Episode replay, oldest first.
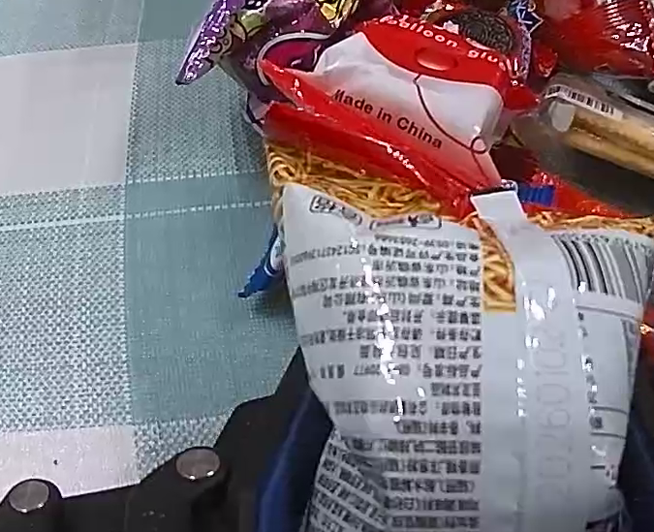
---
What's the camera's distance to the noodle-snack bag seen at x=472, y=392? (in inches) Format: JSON {"value_in": 3.4}
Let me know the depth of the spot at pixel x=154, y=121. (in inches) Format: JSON {"value_in": 9.6}
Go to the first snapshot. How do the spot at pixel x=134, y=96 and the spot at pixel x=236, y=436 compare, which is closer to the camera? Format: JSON {"value": "spot at pixel x=236, y=436"}
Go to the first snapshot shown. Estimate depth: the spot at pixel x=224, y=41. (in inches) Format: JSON {"value_in": 7.6}
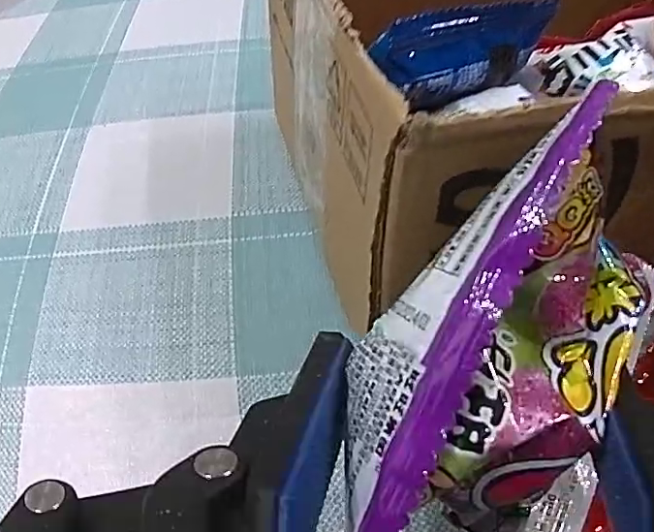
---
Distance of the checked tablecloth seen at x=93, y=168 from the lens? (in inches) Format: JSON {"value_in": 12.9}
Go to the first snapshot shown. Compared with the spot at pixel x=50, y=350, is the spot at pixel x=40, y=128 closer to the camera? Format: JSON {"value": false}
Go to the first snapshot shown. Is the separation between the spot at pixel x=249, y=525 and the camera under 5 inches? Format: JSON {"value": true}
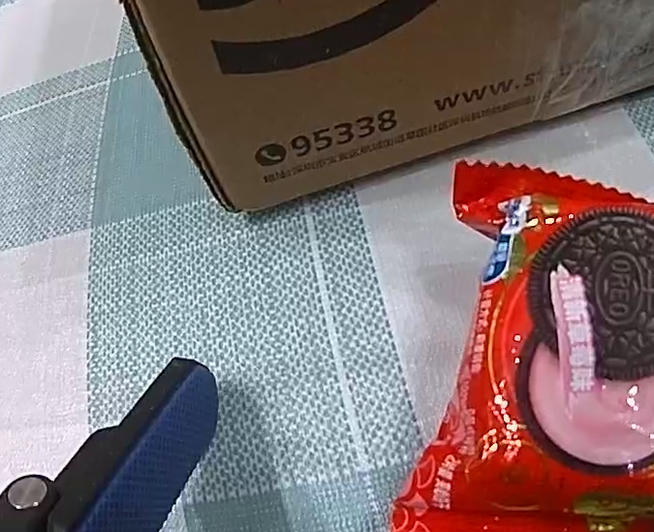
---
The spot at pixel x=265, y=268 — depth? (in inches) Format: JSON {"value_in": 7.0}
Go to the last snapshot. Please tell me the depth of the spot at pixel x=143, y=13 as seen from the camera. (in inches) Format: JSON {"value_in": 4.4}
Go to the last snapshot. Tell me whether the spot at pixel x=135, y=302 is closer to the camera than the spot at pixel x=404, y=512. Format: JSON {"value": false}
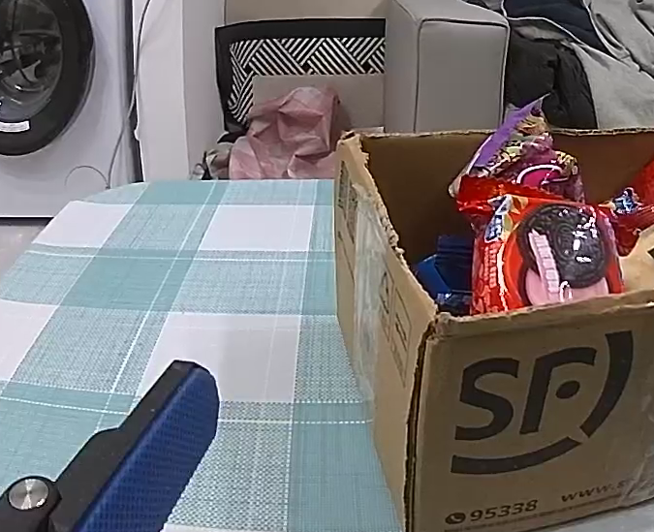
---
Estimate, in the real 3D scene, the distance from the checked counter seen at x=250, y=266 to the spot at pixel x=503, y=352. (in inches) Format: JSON {"value_in": 12.6}
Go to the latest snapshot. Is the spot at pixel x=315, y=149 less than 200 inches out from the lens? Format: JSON {"value": true}
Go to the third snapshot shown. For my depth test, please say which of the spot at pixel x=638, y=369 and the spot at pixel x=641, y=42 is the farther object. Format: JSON {"value": "spot at pixel x=641, y=42"}
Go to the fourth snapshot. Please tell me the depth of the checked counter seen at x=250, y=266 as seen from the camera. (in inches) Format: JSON {"value_in": 18.9}
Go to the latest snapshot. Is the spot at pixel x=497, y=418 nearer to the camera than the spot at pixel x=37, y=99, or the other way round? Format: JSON {"value": "spot at pixel x=497, y=418"}
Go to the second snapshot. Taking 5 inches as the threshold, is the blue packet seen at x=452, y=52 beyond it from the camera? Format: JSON {"value": true}
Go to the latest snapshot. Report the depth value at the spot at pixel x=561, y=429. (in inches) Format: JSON {"value_in": 8.1}
